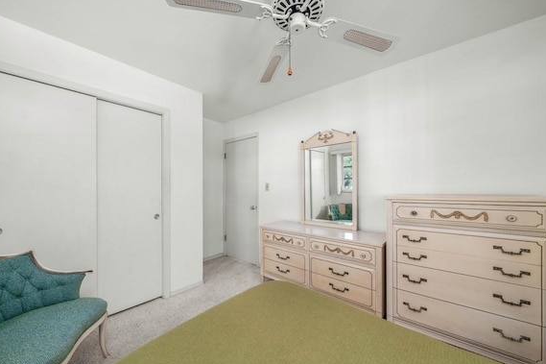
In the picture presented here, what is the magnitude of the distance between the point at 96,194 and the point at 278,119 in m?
2.41

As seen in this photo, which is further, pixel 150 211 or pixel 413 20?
pixel 150 211

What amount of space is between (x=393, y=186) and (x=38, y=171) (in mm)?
3210

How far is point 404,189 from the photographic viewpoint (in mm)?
2263

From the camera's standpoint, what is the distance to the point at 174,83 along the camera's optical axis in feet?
8.61

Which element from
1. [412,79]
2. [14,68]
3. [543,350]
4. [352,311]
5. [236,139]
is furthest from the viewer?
[236,139]

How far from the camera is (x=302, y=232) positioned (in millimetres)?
2456

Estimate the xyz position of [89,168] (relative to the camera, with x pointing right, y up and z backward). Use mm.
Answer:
(-1703, 122, -2003)

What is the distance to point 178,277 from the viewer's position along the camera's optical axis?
2.60 m

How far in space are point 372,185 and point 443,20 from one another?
4.81ft

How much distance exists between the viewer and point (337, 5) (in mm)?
1524

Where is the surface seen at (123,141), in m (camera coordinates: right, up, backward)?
(-1.56, 0.42, -2.27)

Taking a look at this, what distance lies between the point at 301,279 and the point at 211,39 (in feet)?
8.23

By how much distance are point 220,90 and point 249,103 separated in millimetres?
532

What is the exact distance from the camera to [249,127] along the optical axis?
3.70 meters

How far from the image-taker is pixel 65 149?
6.14 ft

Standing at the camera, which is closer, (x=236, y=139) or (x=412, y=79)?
(x=412, y=79)

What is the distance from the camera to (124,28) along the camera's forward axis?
1.73 m

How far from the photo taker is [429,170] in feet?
7.01

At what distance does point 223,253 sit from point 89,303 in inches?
106

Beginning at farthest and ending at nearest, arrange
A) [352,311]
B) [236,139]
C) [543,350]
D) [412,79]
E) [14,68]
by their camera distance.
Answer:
[236,139], [412,79], [14,68], [543,350], [352,311]

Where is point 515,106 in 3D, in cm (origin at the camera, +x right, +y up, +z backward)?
(189, 59, -180)
